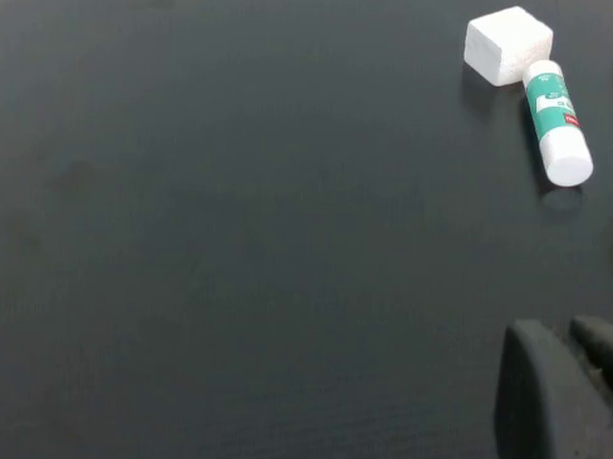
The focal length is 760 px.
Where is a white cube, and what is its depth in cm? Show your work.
Position in the image: (508, 40)
Endpoints: (477, 71), (532, 16)
Span in pixels = √((532 − 477)² + (71 − 16)²) = 78 px
Real span ≈ 4.3 cm
Distance = focal length × real span ÷ span in pixels = 760 × 4.3 ÷ 78 = 41.9 cm
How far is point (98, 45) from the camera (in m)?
0.51
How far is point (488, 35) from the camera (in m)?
0.44
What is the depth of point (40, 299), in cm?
33.1
